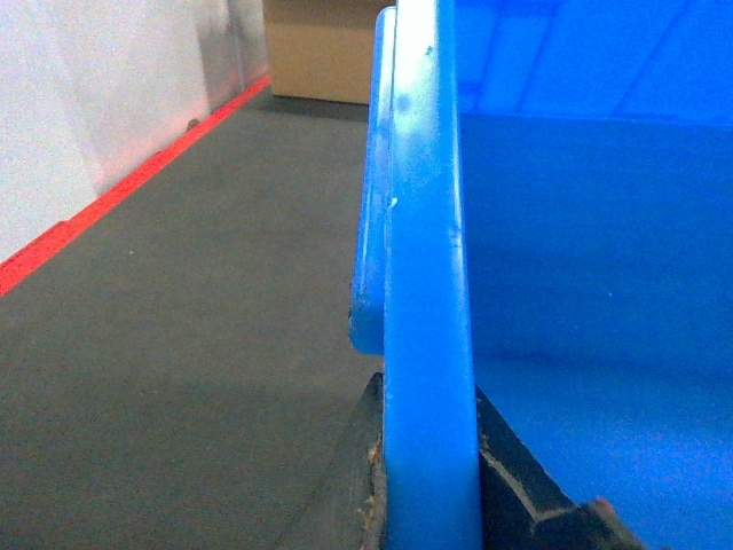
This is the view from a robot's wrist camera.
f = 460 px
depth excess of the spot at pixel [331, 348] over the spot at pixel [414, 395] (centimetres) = 39.1
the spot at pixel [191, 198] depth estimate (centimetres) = 72.0
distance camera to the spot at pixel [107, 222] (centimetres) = 65.4
